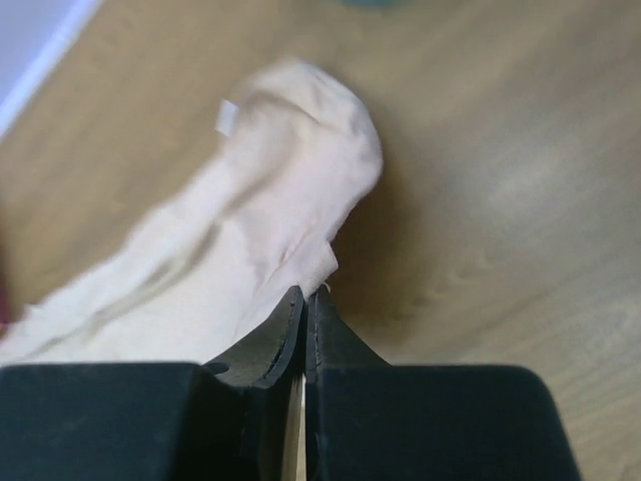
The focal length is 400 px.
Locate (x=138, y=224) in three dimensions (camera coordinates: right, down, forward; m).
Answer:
(-0.210, -0.021, 0.450)

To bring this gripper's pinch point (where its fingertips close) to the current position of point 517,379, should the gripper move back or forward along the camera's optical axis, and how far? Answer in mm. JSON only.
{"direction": "back", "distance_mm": 116}

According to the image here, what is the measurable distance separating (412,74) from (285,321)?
0.914ft

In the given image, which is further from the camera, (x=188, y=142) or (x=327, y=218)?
(x=188, y=142)

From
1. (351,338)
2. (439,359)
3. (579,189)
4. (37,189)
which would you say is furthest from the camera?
(37,189)

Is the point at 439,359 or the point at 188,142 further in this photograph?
the point at 188,142

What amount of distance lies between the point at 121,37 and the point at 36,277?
335 millimetres

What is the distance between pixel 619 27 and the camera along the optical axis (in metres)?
0.261

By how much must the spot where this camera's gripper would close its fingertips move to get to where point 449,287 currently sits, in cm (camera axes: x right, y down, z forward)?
(10.2, 1.4, 15.4)

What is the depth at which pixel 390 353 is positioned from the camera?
32.1 cm

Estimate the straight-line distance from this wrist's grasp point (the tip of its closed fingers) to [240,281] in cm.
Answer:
23.3

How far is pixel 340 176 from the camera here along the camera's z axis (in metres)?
0.325

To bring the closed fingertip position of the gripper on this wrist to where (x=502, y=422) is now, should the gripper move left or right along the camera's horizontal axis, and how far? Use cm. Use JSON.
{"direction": "right", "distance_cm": 1.9}

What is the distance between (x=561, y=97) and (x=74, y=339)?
573 mm

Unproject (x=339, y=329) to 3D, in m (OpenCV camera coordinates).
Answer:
(0.004, 0.021, 0.099)

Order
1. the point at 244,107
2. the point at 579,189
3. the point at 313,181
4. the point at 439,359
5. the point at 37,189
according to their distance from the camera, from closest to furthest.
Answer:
the point at 579,189 → the point at 439,359 → the point at 313,181 → the point at 244,107 → the point at 37,189

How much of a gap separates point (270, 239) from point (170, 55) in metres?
0.251

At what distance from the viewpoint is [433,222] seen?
30.9 centimetres

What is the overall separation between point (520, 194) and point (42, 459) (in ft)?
1.005

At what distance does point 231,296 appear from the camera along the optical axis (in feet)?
1.237

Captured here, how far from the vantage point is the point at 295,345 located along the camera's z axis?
9.3cm

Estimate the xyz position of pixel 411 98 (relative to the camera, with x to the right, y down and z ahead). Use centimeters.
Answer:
(7.2, -11.7, 31.9)

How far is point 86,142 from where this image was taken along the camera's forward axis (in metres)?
0.495

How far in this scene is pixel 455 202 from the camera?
30.2 cm

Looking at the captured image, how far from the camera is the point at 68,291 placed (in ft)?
1.635

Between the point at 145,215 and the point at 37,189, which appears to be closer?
the point at 145,215

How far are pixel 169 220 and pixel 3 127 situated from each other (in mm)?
386
